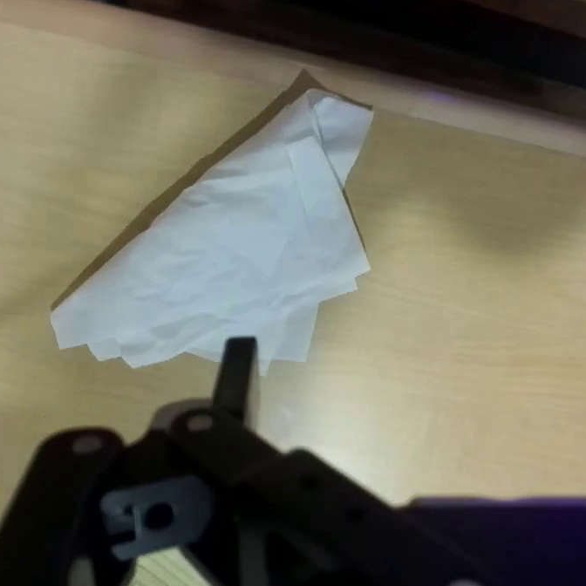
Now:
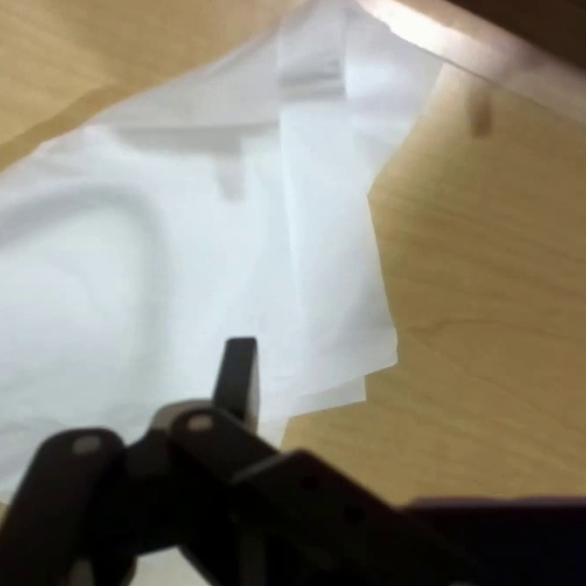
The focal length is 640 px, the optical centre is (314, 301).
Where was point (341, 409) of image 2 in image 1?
[345, 295]
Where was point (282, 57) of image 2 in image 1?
[287, 132]
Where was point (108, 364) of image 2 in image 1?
[229, 286]
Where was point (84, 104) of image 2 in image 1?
[198, 165]
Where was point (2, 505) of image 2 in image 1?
[191, 355]
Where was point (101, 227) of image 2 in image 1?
[216, 225]
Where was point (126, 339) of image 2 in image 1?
[235, 274]
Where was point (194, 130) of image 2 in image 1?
[251, 174]
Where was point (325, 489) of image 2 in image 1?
on the gripper
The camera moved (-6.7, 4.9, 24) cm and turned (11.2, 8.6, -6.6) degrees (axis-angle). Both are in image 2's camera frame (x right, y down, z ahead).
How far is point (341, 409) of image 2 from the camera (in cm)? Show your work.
In image 1: (345, 295)
Lens distortion: small
Corrected for the turn = (345, 295) rotated by (-11.2, -8.6, 6.6) degrees = (241, 420)
Shift in x = 241 - 341 = -100 px
Pixels from centre = 241 - 314 = -73 px
Depth = (focal length * move right - pixels from centre * move ahead) / shift = (640 * (-6.7) - (-73) * 24) / (-100) = (-4288 - (-1752)) / (-100) = -2536 / (-100) = 25.4 cm
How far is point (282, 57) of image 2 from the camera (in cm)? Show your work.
In image 1: (287, 132)
Lens distortion: small
Corrected for the turn = (287, 132) rotated by (-11.2, -8.6, 6.6) degrees = (204, 252)
Shift in y = 252 - 57 = 195 px
Pixels from centre = 252 - 301 = -49 px
Depth = (focal length * move down - pixels from centre * move ahead) / shift = (640 * 4.9 - (-49) * 24) / 195 = (3136 - (-1176)) / 195 = 4312 / 195 = 22.1 cm
